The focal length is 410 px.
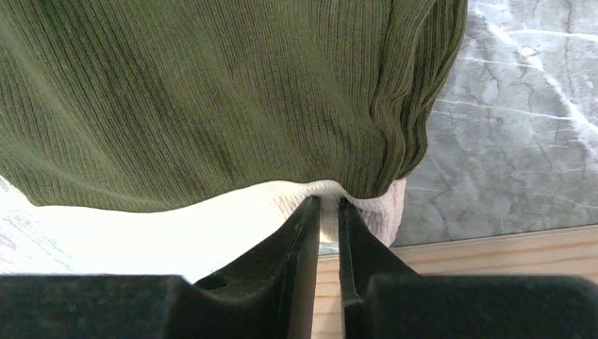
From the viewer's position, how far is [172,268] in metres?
0.206

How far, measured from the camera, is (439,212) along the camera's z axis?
0.150 meters

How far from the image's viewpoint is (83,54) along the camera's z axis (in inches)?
4.83

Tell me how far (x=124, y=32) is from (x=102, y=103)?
0.024 metres

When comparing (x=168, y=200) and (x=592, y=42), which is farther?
(x=168, y=200)

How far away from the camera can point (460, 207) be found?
146mm

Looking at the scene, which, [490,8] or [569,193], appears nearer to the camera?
[490,8]

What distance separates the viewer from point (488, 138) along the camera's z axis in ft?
0.410

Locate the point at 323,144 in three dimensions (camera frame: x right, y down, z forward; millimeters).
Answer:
(8, -8, 134)

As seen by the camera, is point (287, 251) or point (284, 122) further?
point (284, 122)

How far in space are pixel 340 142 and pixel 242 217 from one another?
0.178 ft

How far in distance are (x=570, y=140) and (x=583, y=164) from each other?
0.040 feet

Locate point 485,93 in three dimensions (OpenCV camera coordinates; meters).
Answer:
(0.055, -0.023, 0.115)

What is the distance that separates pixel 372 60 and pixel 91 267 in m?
0.178

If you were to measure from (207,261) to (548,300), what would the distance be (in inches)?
6.89

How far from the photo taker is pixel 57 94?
0.131 m

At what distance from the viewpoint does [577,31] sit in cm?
9.8

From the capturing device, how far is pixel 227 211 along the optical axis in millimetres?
161

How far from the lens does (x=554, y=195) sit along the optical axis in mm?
135

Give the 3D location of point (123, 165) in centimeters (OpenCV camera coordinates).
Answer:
(-5.8, -0.1, 14.4)

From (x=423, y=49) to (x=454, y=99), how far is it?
0.066 feet

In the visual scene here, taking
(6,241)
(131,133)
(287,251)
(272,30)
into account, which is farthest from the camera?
(6,241)

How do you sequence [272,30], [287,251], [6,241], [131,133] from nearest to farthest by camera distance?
1. [287,251]
2. [272,30]
3. [131,133]
4. [6,241]
